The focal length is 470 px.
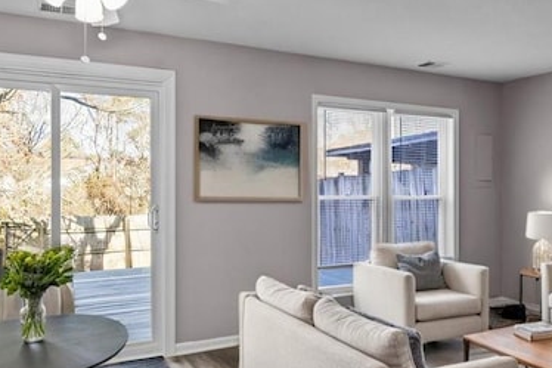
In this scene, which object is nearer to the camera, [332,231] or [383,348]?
[383,348]

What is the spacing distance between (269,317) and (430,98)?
11.9ft

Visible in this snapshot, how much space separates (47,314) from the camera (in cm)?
266

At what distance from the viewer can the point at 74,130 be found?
11.4ft

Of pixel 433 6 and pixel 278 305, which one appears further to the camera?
pixel 433 6

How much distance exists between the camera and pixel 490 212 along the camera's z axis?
5.71 m

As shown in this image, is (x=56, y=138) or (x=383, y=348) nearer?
(x=383, y=348)

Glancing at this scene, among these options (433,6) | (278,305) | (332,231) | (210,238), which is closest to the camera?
(278,305)

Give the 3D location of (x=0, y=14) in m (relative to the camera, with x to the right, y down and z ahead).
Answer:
(-1.93, -1.19, 3.12)

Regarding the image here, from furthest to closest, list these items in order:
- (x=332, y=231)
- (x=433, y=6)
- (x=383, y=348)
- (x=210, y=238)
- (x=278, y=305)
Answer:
(x=332, y=231) → (x=210, y=238) → (x=433, y=6) → (x=278, y=305) → (x=383, y=348)

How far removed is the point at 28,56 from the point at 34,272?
1840 mm

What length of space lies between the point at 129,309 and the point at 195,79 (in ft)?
6.41

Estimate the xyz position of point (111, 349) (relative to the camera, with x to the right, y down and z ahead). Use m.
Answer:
(-0.74, 0.74, 2.06)

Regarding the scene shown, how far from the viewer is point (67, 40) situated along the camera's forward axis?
3359 mm

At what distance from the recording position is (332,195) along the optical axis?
4760 mm

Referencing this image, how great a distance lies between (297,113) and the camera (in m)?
4.39

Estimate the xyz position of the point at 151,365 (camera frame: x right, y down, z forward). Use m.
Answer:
(-0.95, 1.36, 3.49)

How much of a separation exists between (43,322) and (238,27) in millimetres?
2497

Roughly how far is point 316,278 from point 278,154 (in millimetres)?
1229

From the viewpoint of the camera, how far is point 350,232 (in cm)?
488

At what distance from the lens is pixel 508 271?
225 inches

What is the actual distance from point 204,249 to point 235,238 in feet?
0.98

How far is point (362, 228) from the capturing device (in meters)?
4.96
